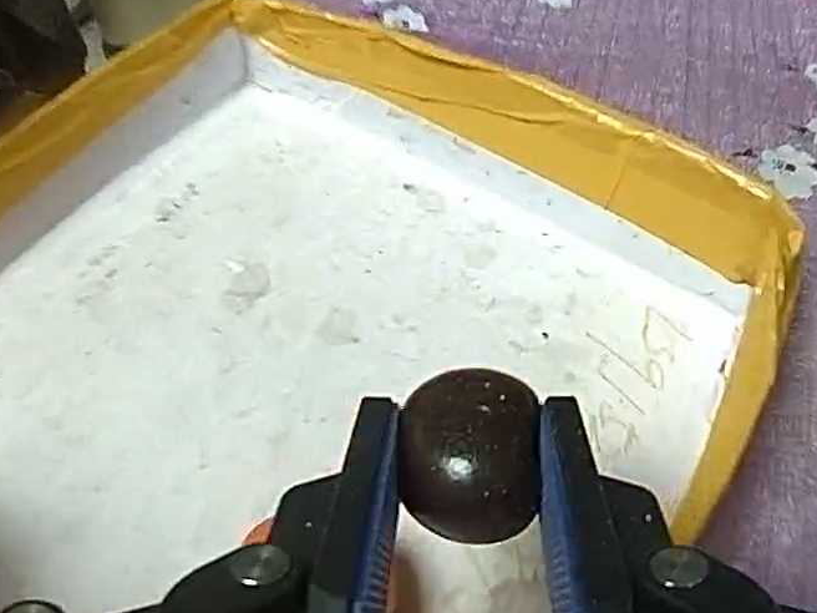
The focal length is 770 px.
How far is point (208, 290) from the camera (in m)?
0.220
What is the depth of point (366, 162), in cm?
25.3
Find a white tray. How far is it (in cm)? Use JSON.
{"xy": [171, 307], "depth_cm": 21.7}
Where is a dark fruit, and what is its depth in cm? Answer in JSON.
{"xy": [470, 452], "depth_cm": 10.5}
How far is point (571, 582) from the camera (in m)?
0.075
